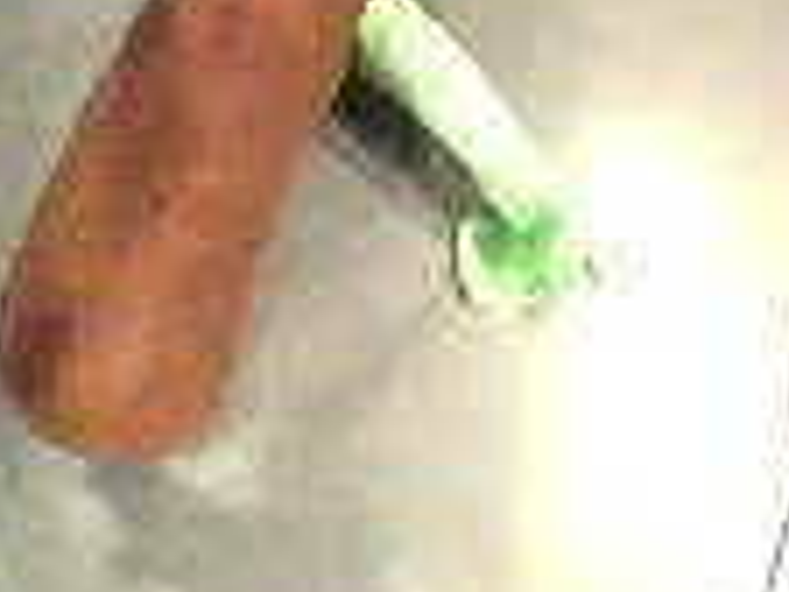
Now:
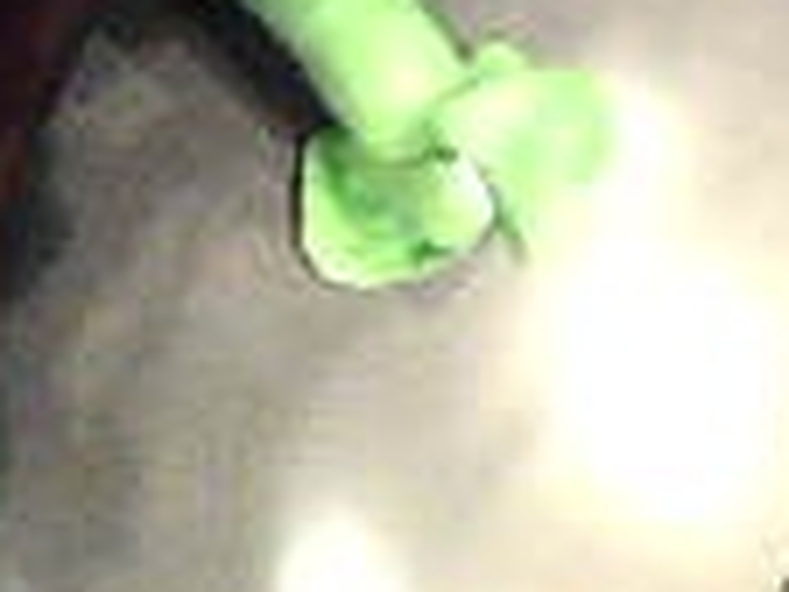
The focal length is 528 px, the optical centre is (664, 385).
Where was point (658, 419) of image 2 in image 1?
[676, 404]
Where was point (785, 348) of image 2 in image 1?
[762, 357]
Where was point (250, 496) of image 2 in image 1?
[410, 446]
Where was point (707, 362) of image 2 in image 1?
[707, 366]
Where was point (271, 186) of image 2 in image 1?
[431, 250]
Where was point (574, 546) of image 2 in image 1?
[622, 492]
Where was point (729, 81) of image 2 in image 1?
[708, 177]
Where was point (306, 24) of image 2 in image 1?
[475, 157]
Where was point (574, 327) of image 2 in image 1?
[618, 341]
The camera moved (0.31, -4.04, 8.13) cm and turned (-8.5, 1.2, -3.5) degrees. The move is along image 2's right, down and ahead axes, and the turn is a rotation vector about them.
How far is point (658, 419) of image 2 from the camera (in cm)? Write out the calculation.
In image 1: (676, 404)
Lens distortion: small
Without the rotation = (676, 404) rotated by (8.5, -1.2, 3.5) degrees = (666, 326)
Parallax in y = 326 - 419 = -93 px
Pixels from centre = 326 - 385 = -59 px
Depth = (focal length × move down - pixels from centre × move ahead) / parallax = (528 × (-4.04) - (-59) × 8.13) / (-93) = (-2133.12 - (-479.67)) / (-93) = -1653.45 / (-93) = 17.8 cm
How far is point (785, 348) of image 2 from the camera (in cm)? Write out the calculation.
In image 1: (762, 357)
Lens distortion: small
Without the rotation = (762, 357) rotated by (8.5, -1.2, 3.5) degrees = (756, 283)
Parallax in y = 283 - 348 = -65 px
Pixels from centre = 283 - 385 = -102 px
Depth = (focal length × move down - pixels from centre × move ahead) / parallax = (528 × (-4.04) - (-102) × 8.13) / (-65) = (-2133.12 - (-829.26)) / (-65) = -1303.86 / (-65) = 20.1 cm
